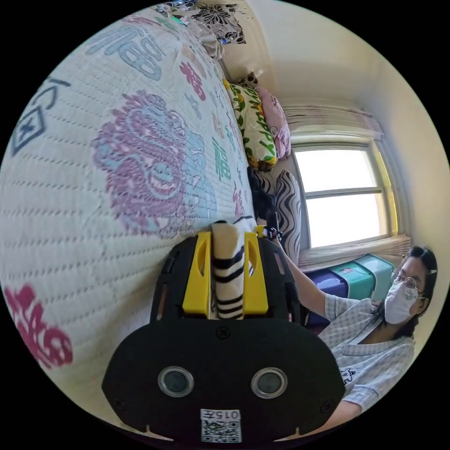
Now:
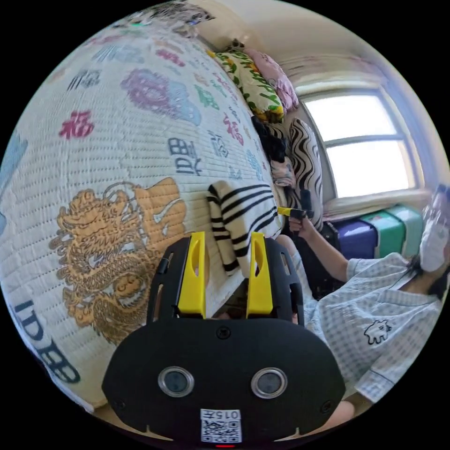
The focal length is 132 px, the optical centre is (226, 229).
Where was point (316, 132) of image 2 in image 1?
[299, 183]
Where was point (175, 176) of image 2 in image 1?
hidden
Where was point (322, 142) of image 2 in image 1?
[304, 193]
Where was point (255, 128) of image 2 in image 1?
[249, 182]
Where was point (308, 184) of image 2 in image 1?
[288, 243]
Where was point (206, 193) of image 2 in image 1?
hidden
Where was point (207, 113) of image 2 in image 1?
[220, 193]
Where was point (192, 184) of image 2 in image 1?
hidden
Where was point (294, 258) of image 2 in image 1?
hidden
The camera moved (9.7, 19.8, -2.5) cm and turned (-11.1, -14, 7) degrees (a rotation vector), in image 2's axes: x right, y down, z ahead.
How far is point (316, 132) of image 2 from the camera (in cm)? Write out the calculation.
Match in image 1: (299, 183)
Lens distortion: too large to triangulate
Depth by eye ≈ 112.3 cm
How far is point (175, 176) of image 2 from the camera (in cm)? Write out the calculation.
Match in image 1: hidden, so can't triangulate
Depth by eye ≈ 18.9 cm
